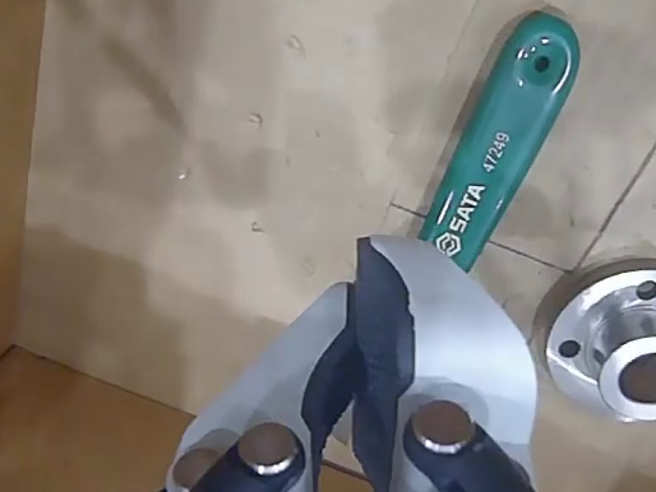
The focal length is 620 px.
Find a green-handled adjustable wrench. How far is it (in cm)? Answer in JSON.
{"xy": [523, 93], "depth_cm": 15.8}
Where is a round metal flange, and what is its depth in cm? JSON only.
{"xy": [643, 337], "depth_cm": 17.1}
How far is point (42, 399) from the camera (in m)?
0.219
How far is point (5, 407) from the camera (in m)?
0.211
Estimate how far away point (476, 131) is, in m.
0.164
